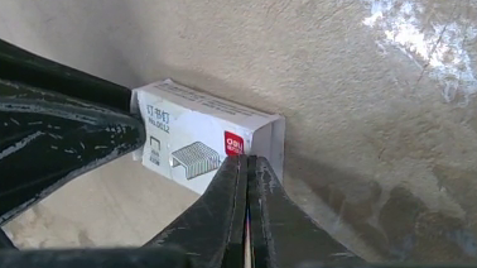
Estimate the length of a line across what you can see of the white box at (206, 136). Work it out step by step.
Physical span ≈ 3.1 cm
Edge pixels: (190, 187), (219, 99)
Apparent span = √((219 − 190)² + (187 − 99)²) = 93 px
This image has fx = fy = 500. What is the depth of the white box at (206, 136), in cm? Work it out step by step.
Depth = focal length × physical span ÷ apparent span = 500 × 3.1 ÷ 93 = 16.7 cm
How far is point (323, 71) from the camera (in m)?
0.142
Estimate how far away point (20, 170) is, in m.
0.158
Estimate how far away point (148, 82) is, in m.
0.196
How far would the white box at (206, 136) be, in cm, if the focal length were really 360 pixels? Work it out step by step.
Depth = focal length × physical span ÷ apparent span = 360 × 3.1 ÷ 93 = 12.0 cm
